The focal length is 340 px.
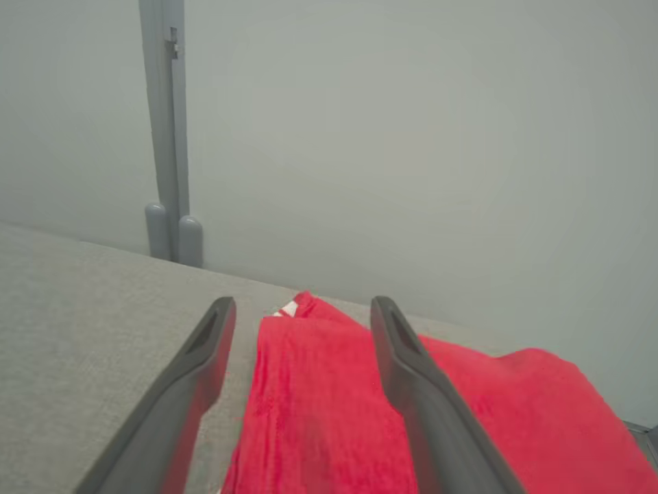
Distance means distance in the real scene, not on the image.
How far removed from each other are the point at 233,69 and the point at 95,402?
40.1 cm

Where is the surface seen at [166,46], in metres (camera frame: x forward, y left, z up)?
(0.430, 0.208, 0.257)

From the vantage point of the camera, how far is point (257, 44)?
1.341ft

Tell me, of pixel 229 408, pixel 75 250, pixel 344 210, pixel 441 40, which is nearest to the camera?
pixel 229 408

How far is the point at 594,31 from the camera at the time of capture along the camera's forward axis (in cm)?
37.0

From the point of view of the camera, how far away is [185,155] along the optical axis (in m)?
0.494

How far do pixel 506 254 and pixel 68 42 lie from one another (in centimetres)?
67.3

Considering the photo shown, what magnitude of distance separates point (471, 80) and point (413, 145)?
91 millimetres

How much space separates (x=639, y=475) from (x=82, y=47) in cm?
66.2

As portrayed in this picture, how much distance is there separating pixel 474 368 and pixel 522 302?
434 mm

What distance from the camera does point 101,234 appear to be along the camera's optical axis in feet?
1.948

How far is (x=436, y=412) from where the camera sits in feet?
0.226

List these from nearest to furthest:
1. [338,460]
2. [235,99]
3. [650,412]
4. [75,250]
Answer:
[338,460]
[75,250]
[235,99]
[650,412]

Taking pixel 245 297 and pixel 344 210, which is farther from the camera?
pixel 344 210

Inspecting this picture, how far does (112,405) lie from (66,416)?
22 millimetres

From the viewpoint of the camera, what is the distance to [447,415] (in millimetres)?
68

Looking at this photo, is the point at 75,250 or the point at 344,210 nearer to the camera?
the point at 75,250

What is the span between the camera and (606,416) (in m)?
0.172

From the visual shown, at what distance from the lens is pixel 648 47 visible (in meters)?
0.369

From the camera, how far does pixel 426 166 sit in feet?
1.520

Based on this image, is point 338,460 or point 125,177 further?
point 125,177

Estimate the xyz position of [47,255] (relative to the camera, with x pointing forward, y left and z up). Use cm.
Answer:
(25.8, 23.6, -0.6)

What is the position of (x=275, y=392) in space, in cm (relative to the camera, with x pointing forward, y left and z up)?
(15.9, 2.6, -7.2)
